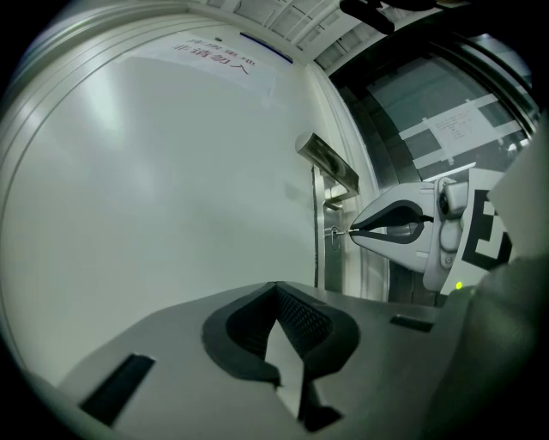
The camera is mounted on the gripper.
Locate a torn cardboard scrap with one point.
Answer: This photo doesn't show any torn cardboard scrap.
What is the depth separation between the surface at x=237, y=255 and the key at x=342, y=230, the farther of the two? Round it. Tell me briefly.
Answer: About 0.09 m.
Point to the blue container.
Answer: I can't see the blue container here.
